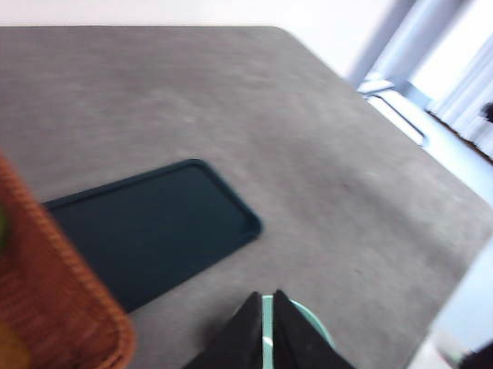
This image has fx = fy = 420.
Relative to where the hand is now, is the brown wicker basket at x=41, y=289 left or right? Left.
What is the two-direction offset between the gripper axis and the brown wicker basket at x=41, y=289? Left by 8.4 inches; down by 5.6 inches.
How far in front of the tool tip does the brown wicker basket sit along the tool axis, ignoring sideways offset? 9.3 inches.
